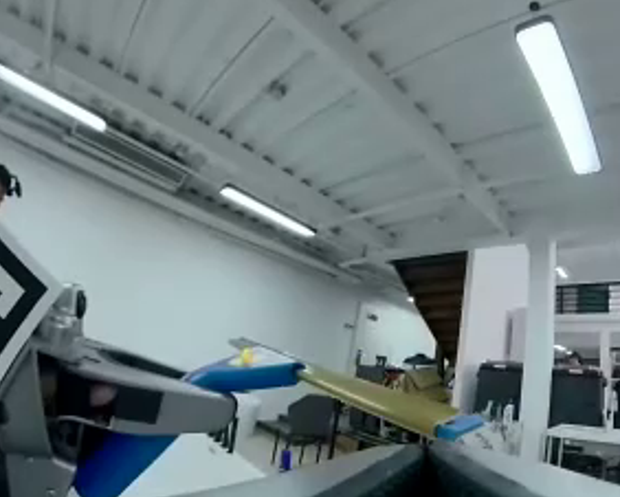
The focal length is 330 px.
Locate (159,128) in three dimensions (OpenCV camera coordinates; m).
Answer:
(-1.497, -1.147, 3.279)

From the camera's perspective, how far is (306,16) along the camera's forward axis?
1820 mm

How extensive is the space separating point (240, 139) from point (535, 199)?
305.3 cm

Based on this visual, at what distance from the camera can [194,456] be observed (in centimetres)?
160.6

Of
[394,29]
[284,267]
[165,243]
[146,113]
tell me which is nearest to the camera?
[394,29]

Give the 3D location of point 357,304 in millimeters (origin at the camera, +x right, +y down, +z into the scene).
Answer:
(847, 1041, 6139)

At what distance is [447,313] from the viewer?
192.48 inches

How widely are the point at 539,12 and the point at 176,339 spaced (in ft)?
17.079

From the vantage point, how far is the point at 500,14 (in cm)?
144.3

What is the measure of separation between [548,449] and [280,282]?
14.702ft

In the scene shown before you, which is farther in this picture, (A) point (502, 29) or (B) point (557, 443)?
(B) point (557, 443)

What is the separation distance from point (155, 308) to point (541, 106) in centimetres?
494.9

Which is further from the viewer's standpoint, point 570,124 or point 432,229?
point 432,229

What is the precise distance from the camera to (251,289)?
17.609ft

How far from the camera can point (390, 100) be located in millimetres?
2186

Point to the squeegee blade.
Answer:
(361,399)

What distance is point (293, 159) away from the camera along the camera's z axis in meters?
3.542

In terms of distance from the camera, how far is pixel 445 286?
4605 mm
